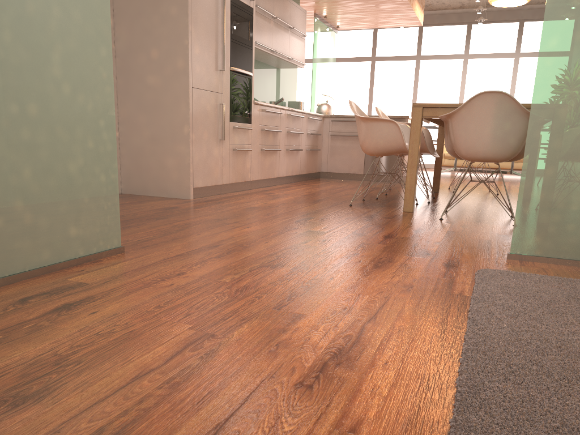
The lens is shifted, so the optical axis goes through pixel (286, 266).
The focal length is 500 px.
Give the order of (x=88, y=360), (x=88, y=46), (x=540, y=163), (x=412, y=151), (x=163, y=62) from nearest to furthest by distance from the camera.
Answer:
1. (x=88, y=360)
2. (x=88, y=46)
3. (x=540, y=163)
4. (x=412, y=151)
5. (x=163, y=62)

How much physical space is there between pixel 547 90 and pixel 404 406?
180cm

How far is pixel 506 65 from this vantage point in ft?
34.8

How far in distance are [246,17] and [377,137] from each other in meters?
1.89

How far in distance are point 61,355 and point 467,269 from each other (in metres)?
1.61

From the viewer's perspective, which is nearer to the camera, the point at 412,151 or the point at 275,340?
the point at 275,340

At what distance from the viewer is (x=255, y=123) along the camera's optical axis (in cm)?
517

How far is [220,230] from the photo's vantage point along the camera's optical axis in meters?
2.81

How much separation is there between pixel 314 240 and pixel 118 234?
3.25ft

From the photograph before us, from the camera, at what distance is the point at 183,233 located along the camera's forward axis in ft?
8.88

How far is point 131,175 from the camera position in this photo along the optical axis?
14.4ft

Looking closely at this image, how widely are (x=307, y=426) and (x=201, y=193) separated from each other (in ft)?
12.1

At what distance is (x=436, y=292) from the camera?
1.76 meters

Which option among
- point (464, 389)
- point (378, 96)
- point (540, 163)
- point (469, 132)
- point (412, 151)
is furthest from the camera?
point (378, 96)

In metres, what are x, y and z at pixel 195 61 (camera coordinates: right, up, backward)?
(-0.73, 1.65, -4.04)

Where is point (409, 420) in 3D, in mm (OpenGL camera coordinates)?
(229, -288, -933)

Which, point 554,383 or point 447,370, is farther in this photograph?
point 447,370

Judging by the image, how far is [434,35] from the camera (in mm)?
11023

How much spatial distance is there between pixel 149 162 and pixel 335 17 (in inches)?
232

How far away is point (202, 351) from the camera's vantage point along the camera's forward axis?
120 cm

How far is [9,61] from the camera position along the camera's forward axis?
1.60 m

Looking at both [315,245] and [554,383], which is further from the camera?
[315,245]

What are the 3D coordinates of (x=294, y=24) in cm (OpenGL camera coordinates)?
(11, 318, -659)
